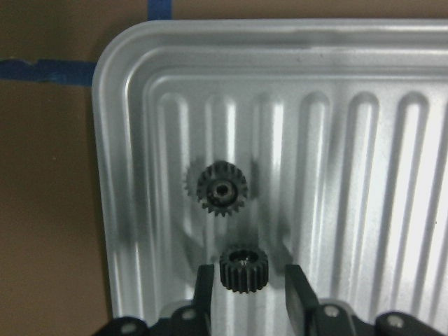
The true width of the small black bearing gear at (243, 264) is 2 cm.
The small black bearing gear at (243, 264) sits 14 cm from the camera.
